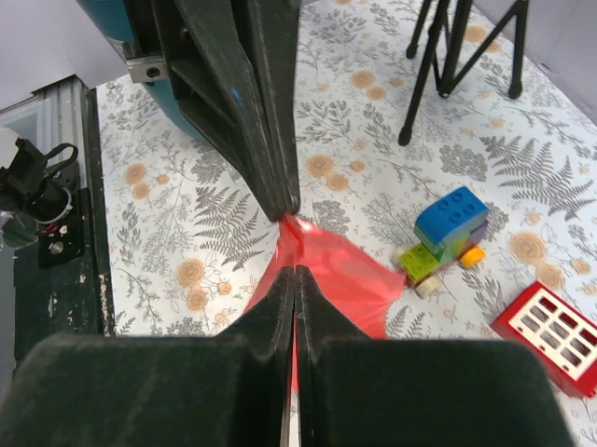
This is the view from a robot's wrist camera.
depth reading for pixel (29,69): 698mm
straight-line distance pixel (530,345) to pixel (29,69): 925mm
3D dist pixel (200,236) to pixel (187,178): 108mm
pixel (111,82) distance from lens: 716mm
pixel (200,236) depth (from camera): 521mm
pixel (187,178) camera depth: 572mm
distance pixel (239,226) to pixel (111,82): 450mm
